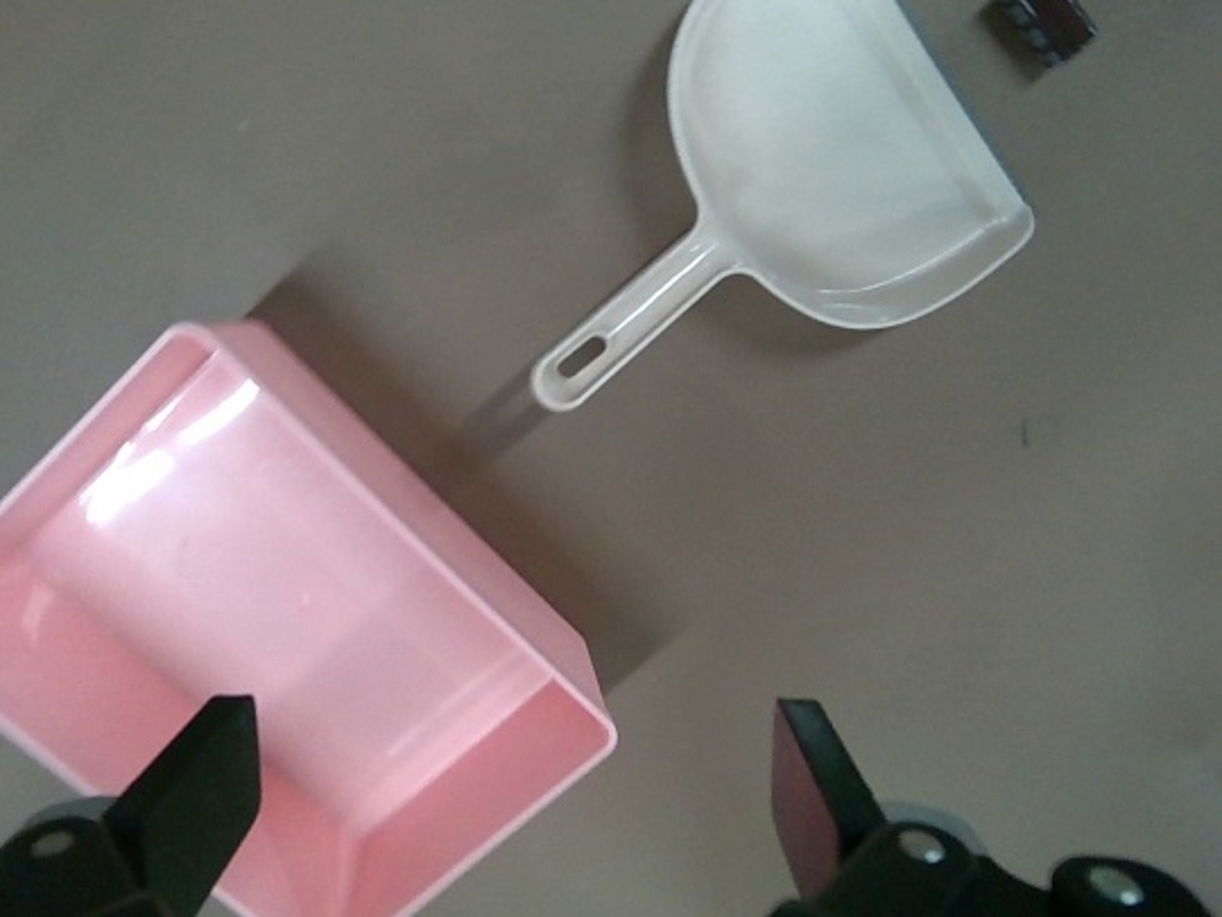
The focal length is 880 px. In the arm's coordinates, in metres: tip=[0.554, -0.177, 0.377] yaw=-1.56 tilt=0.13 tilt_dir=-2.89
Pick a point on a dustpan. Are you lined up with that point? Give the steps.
Dustpan: at (836, 152)
Where the gripper would land: (533, 392)
Offset right in the image ≈ 0.179 m
Offset up in the image ≈ 0.136 m
Image right, in the arm's axes = (cos(yaw), sin(yaw)) = (cos(-1.56), sin(-1.56)) = (0.011, -1.000)
Image up, in the arm's axes = (-sin(yaw), cos(yaw)) = (1.000, 0.011)
Move = offset right × image right + offset up × image up = 0.179 × (0.011, -1.000) + 0.136 × (1.000, 0.011) = (0.138, -0.178) m
New position = tip + move = (0.554, -0.177) + (0.138, -0.178) = (0.692, -0.355) m
Length of the move = √(0.138² + (-0.178)²) = 0.225 m
Lined up (within 0.02 m)? 0.225 ≥ 0.02, so no
